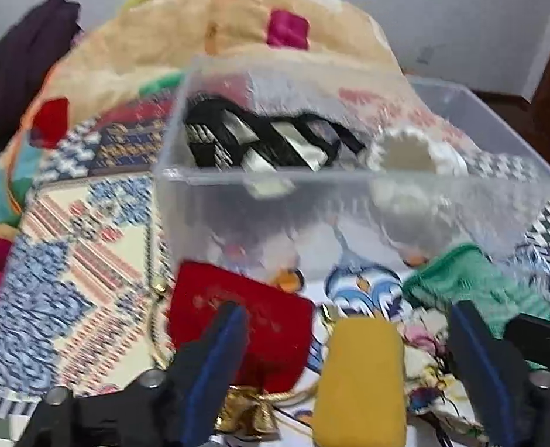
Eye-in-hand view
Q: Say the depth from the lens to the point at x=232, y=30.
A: The depth is 23.4 inches.
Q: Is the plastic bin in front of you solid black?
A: No, the bin is clear, see-through plastic.
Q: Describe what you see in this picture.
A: A clear plastic bin with black-and-white fabric and a frilly white item inside sits on a patterned cloth, with a red pouch-like item, a yellow block-shaped object and green fabric in front of it near your dark gripper fingers.
